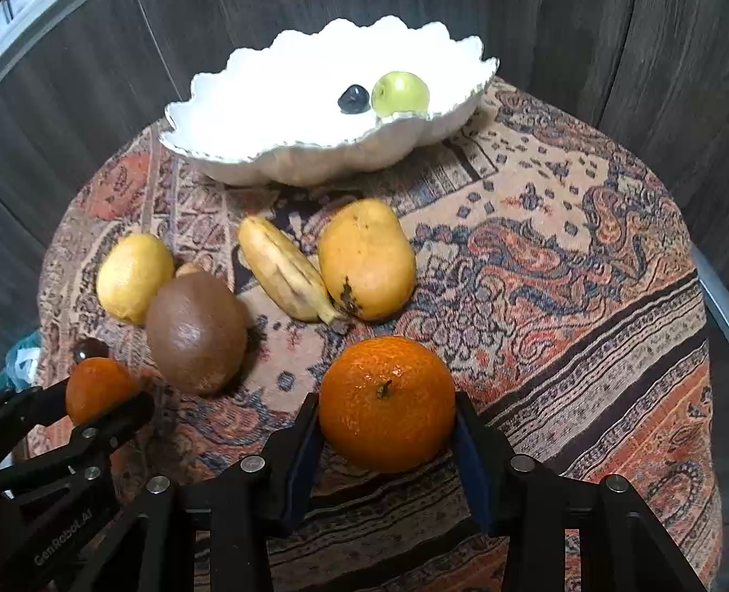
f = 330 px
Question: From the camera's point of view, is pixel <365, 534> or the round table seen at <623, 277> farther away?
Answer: The round table seen at <623, 277>.

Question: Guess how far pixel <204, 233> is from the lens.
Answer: ~23.1 centimetres.

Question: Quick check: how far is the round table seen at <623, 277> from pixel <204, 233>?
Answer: ~29.8 centimetres.

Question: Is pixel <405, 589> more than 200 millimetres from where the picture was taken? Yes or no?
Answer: No.

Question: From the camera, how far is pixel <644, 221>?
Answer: ~18.4 centimetres.

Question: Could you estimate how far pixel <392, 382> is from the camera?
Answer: ~9.4 centimetres.

